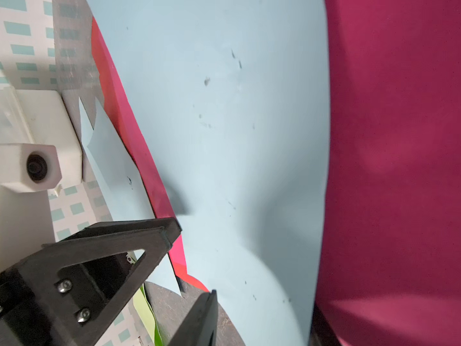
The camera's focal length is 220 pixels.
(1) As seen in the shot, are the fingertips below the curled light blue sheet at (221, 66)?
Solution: Yes.
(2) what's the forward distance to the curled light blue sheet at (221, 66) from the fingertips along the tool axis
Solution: 2.9 centimeters.
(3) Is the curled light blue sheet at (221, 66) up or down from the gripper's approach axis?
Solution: Up.
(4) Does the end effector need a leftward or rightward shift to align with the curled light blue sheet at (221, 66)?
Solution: Left.
